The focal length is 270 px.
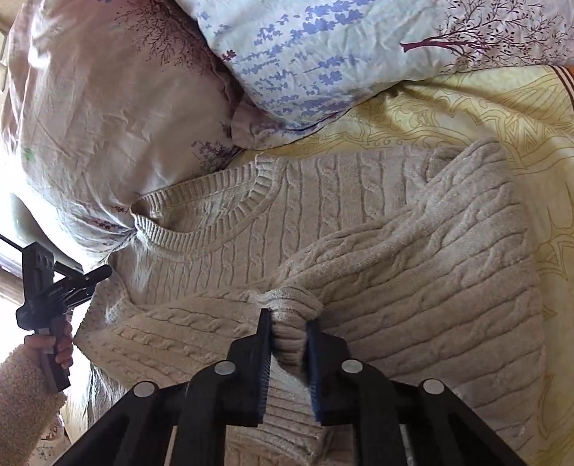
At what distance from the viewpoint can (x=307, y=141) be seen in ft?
0.73

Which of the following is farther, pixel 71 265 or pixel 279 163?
pixel 71 265

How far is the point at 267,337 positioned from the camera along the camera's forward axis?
0.311 ft

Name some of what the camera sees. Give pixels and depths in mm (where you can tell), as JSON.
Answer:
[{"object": "pink floral pillow", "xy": [116, 99], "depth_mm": 184}, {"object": "yellow patterned bedspread", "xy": [569, 228]}, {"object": "ribbed sleeve cuff", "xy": [289, 315], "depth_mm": 108}]

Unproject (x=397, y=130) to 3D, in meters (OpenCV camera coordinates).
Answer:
(0.080, -0.075, 0.170)

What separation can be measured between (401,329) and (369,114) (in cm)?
16.5

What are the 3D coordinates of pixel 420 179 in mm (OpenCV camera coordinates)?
(70, -29, 125)

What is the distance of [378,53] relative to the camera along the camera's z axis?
0.14 metres

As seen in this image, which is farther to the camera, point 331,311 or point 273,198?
point 273,198

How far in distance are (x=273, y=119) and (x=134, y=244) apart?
0.25 m

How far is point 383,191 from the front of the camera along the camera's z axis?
0.14 metres

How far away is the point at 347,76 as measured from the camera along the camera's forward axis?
6.49 inches

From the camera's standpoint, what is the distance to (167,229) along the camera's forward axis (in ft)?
0.92

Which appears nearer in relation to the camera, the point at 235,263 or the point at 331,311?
the point at 331,311

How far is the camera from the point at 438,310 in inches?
3.50

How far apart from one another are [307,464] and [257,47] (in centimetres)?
26.0

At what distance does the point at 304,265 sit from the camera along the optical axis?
0.429 feet

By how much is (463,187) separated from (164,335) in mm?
209
